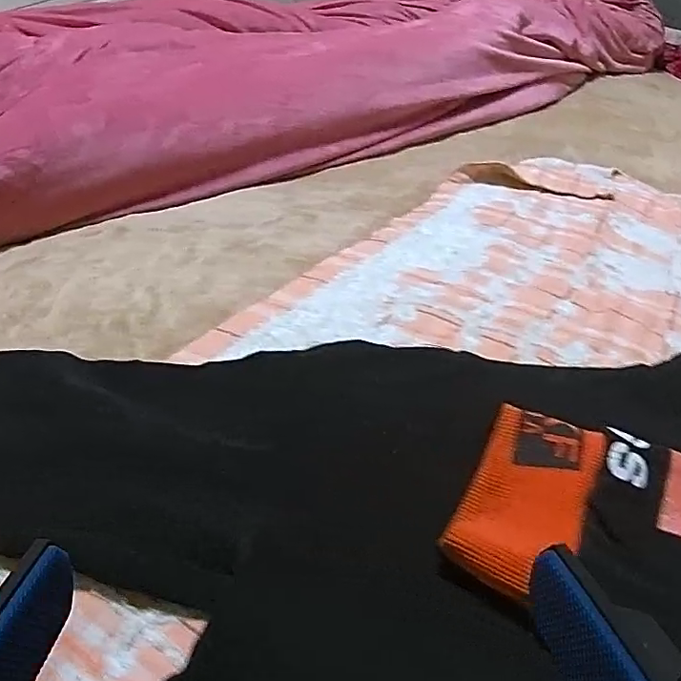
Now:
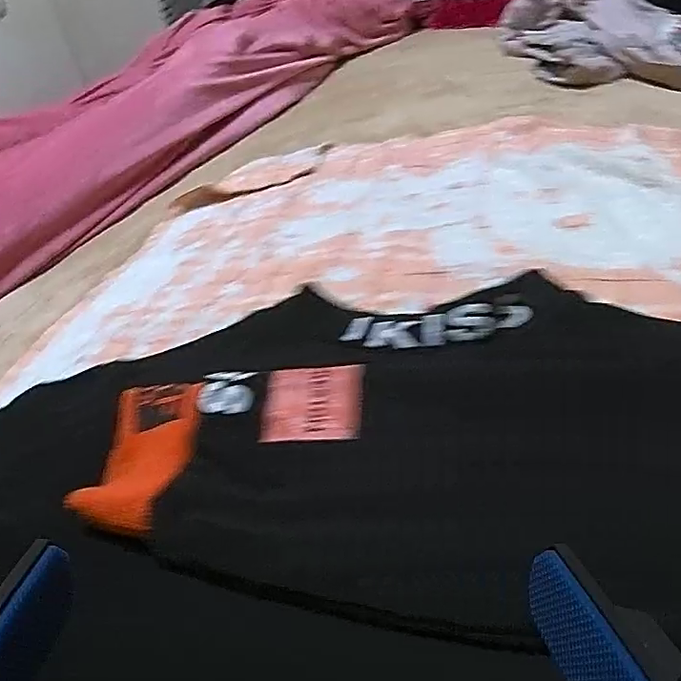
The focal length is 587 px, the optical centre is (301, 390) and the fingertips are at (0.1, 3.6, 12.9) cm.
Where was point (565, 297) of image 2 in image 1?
out of view
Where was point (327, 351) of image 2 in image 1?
out of view
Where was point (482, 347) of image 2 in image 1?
out of view
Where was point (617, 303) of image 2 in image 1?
out of view
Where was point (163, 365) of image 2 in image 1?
[525, 382]
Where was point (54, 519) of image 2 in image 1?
[402, 543]
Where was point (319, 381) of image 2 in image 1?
out of view
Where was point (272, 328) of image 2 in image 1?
[646, 388]
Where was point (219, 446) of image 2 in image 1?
[615, 520]
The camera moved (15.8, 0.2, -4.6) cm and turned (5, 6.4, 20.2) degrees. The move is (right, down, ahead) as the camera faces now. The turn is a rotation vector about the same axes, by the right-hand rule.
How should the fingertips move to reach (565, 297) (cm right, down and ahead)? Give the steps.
Match in image 1: out of view, so can't triangulate
Depth by eye ≈ 27.9 cm
Right of the camera ≈ 13.6 cm
Down from the camera ≈ -4.8 cm
Offset = (right, down, depth) − fingertips = (13.6, -4.8, 27.9) − (0.1, 3.6, 12.9) = (13.5, -8.4, 15.0) cm
Between the fingers? no
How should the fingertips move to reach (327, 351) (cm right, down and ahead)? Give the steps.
Match in image 1: out of view, so can't triangulate
Depth by eye ≈ 30.1 cm
Right of the camera = (x − centre x) × depth / focal length = (327 − 301) × 30.1 / 587 = 1.3 cm
Down from the camera = (y − centre y) × depth / focal length = (351 − 390) × 30.1 / 587 = -2.0 cm
Offset = (right, down, depth) − fingertips = (1.3, -2.0, 30.1) − (0.1, 3.6, 12.9) = (1.2, -5.6, 17.2) cm
Between the fingers? no
